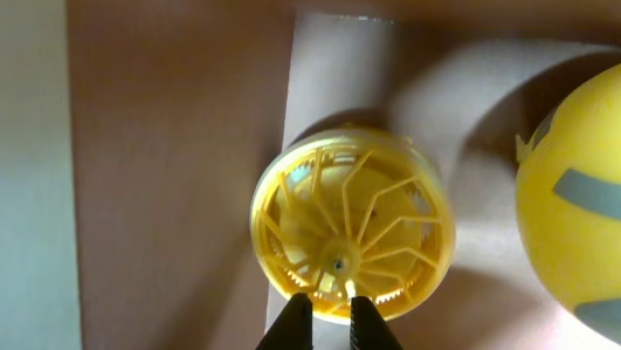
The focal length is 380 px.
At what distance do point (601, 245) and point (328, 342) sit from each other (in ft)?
0.32

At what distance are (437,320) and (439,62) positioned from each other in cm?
8.3

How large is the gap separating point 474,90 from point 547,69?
2.0cm

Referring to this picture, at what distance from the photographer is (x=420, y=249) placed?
111mm

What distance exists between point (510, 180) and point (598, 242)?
0.142 ft

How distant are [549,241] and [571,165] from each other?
16mm

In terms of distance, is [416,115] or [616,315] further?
[416,115]

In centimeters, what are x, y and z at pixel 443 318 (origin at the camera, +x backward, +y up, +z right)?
(-12.4, -4.8, 4.5)

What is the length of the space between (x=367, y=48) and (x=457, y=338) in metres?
0.10

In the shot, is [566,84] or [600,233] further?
[566,84]

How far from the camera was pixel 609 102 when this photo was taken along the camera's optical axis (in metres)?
0.07

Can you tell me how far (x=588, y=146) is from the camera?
69mm

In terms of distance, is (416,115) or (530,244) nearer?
(530,244)

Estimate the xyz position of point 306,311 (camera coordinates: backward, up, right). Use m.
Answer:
(-0.085, -0.031, -0.001)

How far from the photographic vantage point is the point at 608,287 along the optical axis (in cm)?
6.6

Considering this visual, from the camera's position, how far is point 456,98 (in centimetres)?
10.7

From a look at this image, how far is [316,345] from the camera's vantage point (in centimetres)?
13.7

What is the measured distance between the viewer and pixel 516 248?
11.2cm

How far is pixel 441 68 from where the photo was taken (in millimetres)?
106

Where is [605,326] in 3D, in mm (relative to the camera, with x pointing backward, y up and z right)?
(-70, -30, 58)

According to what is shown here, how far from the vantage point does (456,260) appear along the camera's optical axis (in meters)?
0.12
